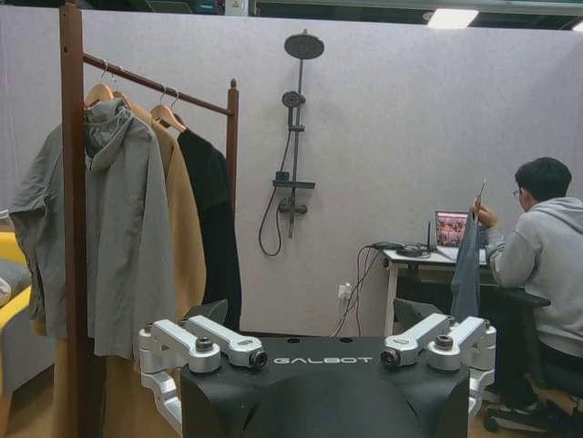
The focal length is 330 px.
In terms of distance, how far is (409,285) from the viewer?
198.8cm

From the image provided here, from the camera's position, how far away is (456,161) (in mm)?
2273

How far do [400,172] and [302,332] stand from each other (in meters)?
1.322

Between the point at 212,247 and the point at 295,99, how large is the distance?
4.265 feet

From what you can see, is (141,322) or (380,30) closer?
(141,322)

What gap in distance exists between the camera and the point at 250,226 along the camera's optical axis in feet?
7.655

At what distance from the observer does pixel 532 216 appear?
53.76 inches

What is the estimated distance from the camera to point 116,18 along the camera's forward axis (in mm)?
2193

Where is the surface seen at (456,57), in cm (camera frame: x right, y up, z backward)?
(116.4, 107.7, -221.2)

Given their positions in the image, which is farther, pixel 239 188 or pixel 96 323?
pixel 239 188

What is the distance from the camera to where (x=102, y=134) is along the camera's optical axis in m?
0.869

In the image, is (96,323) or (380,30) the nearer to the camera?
(96,323)

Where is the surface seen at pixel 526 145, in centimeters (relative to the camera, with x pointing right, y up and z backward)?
(167.4, 48.9, -225.8)

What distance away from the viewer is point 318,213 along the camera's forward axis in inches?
91.31

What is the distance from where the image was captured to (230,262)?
3.861ft

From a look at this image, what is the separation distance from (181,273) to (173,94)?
0.648 m

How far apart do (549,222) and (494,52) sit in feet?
4.831

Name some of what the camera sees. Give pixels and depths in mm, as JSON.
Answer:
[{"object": "dark wooden rack", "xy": [73, 192], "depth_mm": 830}]
